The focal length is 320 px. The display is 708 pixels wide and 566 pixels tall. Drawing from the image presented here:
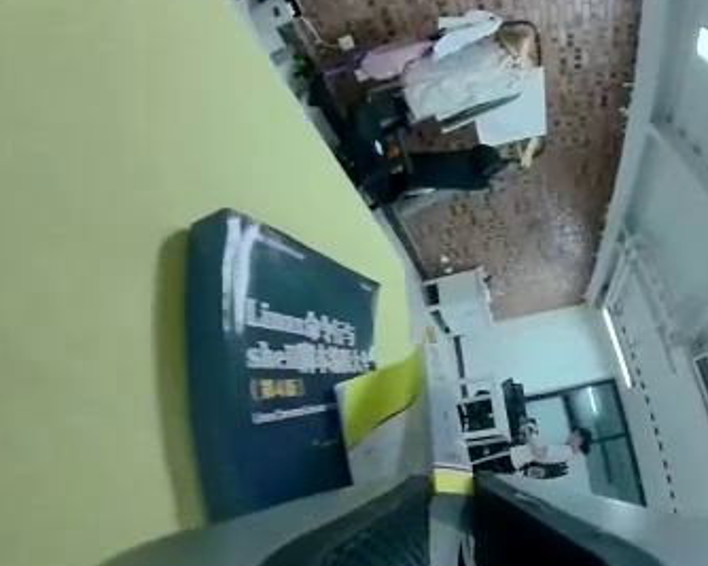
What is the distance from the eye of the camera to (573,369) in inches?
162.79

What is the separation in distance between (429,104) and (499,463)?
303.8 cm

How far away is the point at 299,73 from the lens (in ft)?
7.035

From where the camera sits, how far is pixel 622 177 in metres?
2.620

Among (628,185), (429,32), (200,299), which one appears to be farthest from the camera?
(628,185)

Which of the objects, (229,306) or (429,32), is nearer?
(229,306)

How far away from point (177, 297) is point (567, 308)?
586.8 centimetres

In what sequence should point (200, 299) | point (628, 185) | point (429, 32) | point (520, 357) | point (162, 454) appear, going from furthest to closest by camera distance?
point (520, 357)
point (628, 185)
point (429, 32)
point (200, 299)
point (162, 454)

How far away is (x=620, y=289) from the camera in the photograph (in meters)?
3.539

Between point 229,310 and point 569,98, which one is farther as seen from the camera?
point 569,98

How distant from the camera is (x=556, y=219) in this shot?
10.664 feet

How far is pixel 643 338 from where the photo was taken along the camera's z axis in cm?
321.1

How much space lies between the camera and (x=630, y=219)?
3002mm

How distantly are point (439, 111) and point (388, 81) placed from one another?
48.5cm

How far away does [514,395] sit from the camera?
3.821 meters

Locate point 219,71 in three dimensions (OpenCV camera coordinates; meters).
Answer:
(-0.122, -0.179, 0.257)

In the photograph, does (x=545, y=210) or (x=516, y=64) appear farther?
(x=545, y=210)

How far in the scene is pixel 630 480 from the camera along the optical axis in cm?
310.6

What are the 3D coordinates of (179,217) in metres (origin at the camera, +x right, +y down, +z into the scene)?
(-0.109, -0.041, 0.199)

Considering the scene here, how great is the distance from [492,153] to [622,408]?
15.298 ft

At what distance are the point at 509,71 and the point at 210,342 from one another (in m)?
2.203

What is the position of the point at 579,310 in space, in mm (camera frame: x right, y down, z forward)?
(3798, 407, 4563)

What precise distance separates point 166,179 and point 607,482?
5.788 meters
